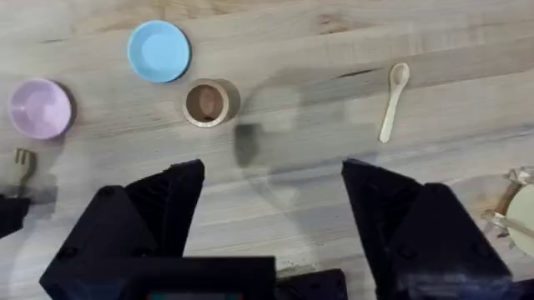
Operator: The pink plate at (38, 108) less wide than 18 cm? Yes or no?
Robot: Yes.
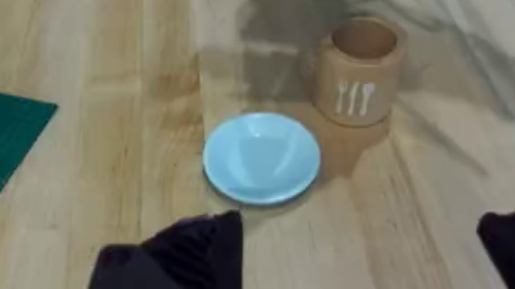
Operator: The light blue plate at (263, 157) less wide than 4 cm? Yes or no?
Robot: No.
